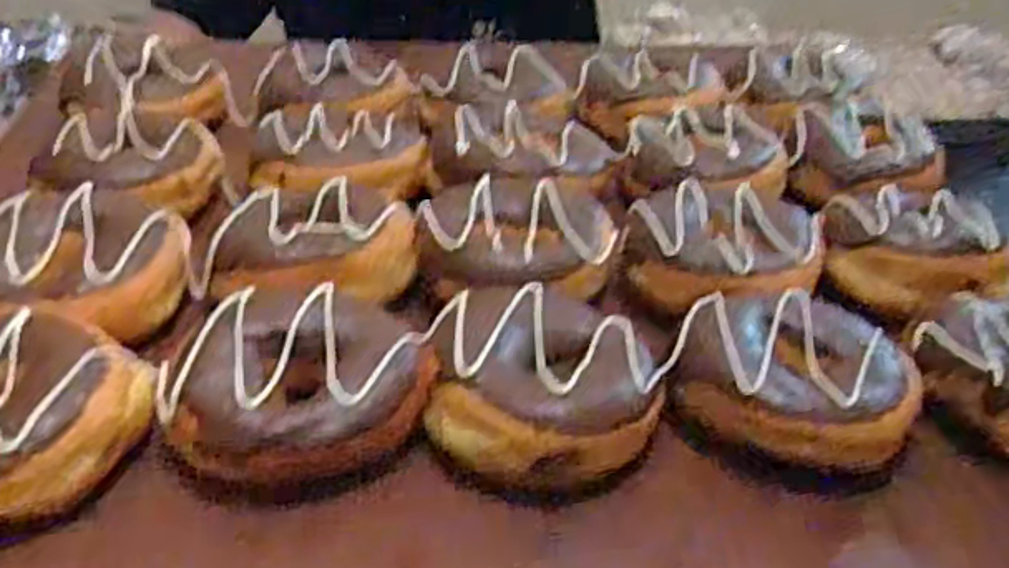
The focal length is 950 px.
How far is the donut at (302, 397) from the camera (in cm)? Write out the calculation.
Opposite edges: (158, 377), (435, 377)
Actual size ≈ 10.9 cm
Apparent size = 435 − 158 = 277 px
Depth = focal length × actual size / apparent size = 950 × 10.9 / 277 = 37.4 cm
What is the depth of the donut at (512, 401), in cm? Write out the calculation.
Opposite edges: (428, 399), (665, 399)
Actual size ≈ 9.6 cm
Apparent size = 665 − 428 = 237 px
Depth = focal length × actual size / apparent size = 950 × 9.6 / 237 = 38.5 cm
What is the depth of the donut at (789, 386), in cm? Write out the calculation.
Opposite edges: (687, 336), (915, 418)
Actual size ≈ 10.2 cm
Apparent size = √((915 − 687)² + (418 − 336)²) = 242 px
Depth = focal length × actual size / apparent size = 950 × 10.2 / 242 = 40.0 cm
